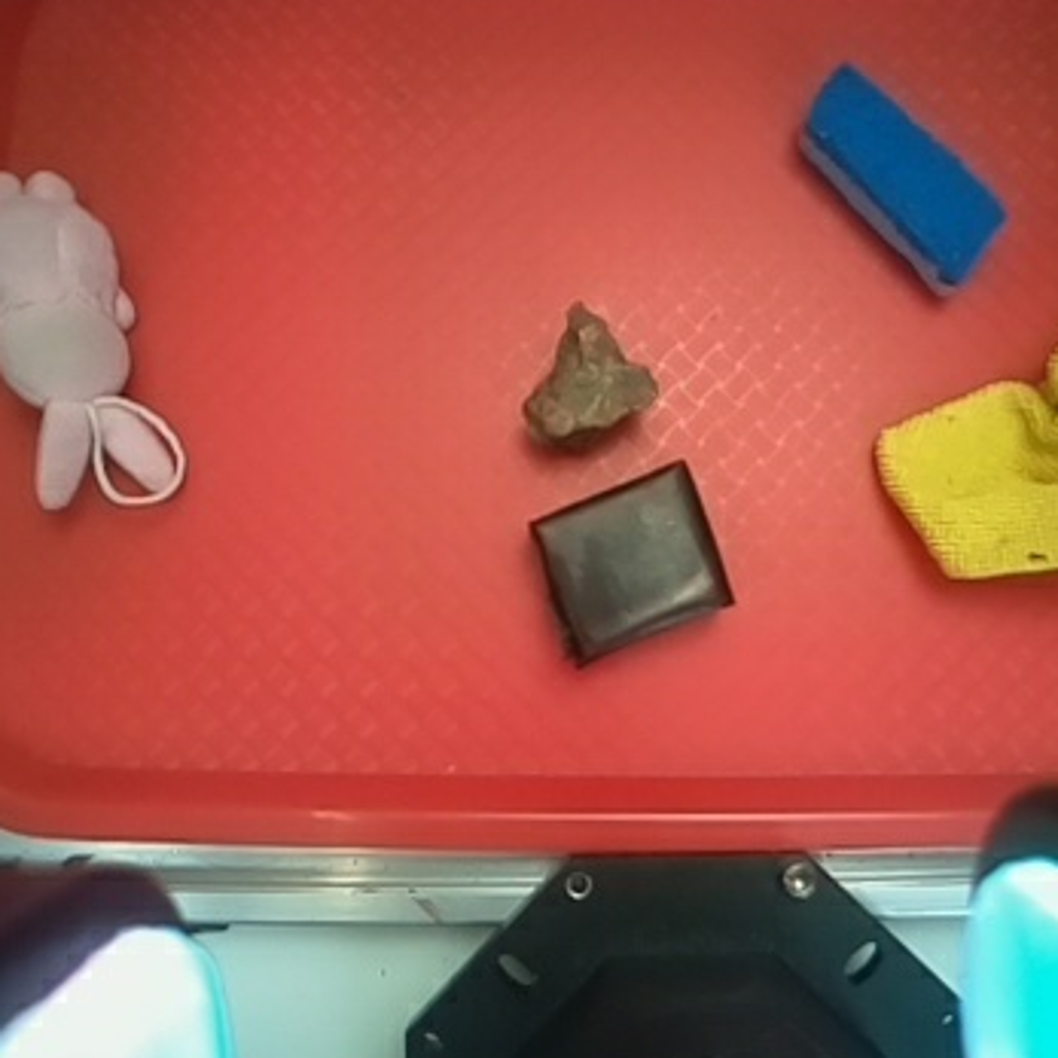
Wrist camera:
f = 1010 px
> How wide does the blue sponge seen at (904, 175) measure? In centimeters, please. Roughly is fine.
3 cm
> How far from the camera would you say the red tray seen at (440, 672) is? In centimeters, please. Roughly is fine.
29 cm
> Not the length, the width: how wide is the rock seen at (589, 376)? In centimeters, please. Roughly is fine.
3 cm
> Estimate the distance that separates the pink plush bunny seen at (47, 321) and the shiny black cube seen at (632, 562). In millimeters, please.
172 mm
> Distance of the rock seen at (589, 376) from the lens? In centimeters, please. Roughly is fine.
27 cm
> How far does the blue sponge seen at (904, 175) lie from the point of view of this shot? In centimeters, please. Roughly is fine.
29 cm
